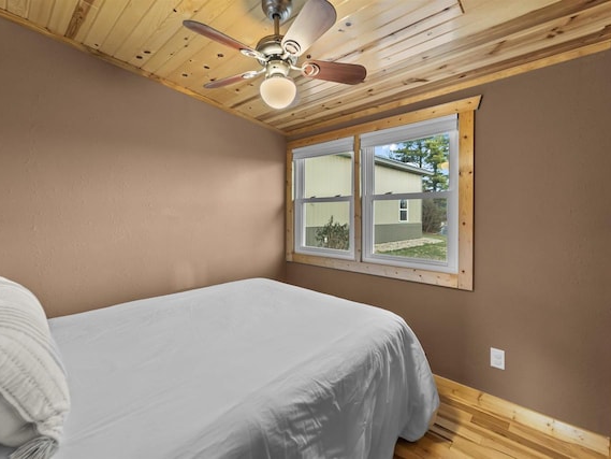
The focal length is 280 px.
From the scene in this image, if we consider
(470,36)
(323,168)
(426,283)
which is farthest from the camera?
(323,168)

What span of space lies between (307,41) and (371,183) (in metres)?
1.70

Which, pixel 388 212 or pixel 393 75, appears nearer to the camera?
pixel 393 75

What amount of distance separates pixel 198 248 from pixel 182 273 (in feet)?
0.86

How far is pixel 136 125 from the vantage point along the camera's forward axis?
2197 millimetres

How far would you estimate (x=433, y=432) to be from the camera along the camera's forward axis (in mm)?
1793

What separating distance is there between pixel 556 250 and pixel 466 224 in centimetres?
54

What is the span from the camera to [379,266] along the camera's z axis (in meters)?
2.68

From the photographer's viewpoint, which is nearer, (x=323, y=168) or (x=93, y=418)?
(x=93, y=418)

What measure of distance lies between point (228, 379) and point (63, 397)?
0.47m

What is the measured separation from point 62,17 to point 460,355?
349 centimetres

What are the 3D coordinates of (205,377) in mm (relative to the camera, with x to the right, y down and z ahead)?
(-369, 548, 1043)

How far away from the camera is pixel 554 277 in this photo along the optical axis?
184 cm

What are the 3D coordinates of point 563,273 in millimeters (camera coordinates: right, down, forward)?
(1643, 280, 1810)

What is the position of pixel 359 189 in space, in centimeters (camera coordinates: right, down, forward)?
(54, -40, 285)

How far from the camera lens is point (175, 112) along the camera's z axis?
242 cm

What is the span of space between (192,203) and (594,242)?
292cm

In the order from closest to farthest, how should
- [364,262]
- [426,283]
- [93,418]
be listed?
[93,418] < [426,283] < [364,262]

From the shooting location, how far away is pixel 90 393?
0.93 meters

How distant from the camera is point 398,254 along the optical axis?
267 centimetres

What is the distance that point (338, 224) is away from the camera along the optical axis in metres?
3.17

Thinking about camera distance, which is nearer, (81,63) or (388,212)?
(81,63)

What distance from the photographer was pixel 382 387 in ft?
4.49
